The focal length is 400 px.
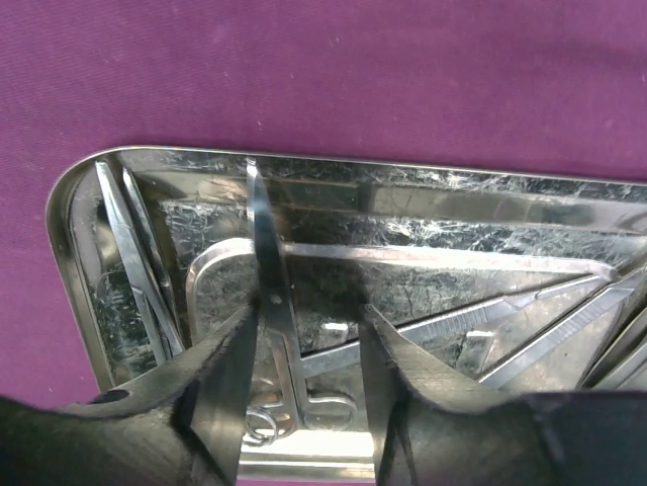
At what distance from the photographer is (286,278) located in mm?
139

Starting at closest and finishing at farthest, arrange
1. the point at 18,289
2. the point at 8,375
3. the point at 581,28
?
the point at 581,28 → the point at 18,289 → the point at 8,375

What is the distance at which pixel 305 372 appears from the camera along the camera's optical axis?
16.4 centimetres

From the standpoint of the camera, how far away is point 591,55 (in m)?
0.106

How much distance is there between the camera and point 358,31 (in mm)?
102

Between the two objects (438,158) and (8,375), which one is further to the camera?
(8,375)

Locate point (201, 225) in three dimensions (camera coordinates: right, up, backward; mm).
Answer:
(-42, 7, -129)

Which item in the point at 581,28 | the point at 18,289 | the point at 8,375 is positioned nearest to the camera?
the point at 581,28

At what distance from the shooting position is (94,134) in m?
0.114

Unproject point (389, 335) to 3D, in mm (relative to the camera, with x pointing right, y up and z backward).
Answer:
(17, -25, -111)

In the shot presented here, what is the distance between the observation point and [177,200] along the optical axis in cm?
12.3

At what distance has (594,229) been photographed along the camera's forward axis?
0.442ft

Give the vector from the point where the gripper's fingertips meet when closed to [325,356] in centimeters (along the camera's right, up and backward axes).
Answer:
(0.6, -2.0, -1.1)

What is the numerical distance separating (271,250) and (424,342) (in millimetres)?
72

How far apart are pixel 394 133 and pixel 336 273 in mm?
52

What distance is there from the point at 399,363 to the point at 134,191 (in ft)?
0.304

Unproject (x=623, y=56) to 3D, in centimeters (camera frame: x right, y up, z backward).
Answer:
(8.0, 5.2, -10.7)

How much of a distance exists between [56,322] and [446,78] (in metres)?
0.164

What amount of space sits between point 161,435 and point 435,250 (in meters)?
0.102

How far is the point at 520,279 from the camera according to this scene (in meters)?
0.145

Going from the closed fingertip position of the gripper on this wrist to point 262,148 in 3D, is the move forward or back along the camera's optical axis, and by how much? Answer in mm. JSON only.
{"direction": "back", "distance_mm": 31}

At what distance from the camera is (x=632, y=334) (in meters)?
0.159

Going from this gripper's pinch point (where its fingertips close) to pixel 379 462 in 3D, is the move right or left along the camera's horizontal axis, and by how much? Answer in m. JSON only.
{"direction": "right", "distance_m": 0.021}

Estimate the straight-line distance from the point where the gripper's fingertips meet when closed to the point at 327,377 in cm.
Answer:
3.6

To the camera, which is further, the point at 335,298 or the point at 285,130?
the point at 335,298

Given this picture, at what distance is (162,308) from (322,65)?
0.328ft
